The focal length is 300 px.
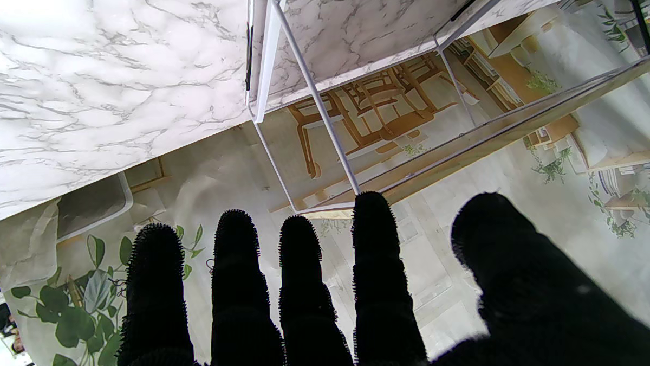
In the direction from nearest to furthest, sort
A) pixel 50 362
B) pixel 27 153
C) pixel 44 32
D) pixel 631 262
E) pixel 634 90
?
pixel 44 32 < pixel 27 153 < pixel 50 362 < pixel 631 262 < pixel 634 90

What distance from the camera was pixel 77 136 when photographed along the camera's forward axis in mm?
300

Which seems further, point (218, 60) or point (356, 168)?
point (356, 168)

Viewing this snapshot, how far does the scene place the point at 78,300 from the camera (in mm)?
581

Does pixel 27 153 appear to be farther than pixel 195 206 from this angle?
No

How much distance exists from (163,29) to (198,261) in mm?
532

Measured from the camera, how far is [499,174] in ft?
2.834

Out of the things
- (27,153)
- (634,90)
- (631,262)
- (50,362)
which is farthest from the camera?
(634,90)

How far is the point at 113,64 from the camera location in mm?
224

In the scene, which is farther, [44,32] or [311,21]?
[311,21]

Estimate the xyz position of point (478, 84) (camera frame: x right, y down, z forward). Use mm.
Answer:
(493, -316, 974)

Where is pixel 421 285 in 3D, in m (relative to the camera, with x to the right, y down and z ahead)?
(0.234, 0.249, 0.721)

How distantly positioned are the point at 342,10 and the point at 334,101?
53.6cm

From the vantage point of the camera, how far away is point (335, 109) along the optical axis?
83.8cm

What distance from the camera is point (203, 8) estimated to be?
0.215 meters

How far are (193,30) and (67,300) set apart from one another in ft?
2.145

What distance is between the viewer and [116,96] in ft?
0.875

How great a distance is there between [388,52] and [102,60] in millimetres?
410

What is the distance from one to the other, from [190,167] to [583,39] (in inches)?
54.27

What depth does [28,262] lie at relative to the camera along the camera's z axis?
58.4cm

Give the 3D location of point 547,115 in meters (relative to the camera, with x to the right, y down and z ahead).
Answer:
(0.175, -0.052, 0.238)

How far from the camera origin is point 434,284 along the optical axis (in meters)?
0.731

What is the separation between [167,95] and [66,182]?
0.769 ft
